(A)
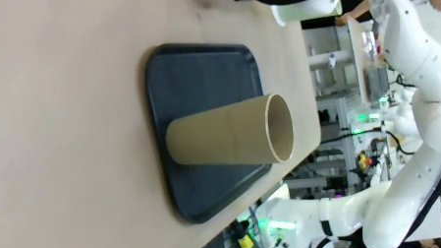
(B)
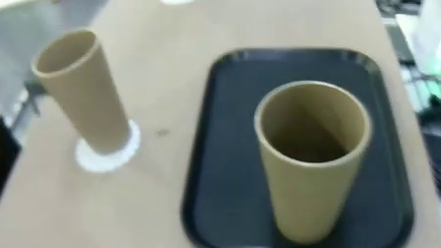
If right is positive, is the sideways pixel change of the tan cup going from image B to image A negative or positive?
Positive.
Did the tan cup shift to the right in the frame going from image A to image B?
No.
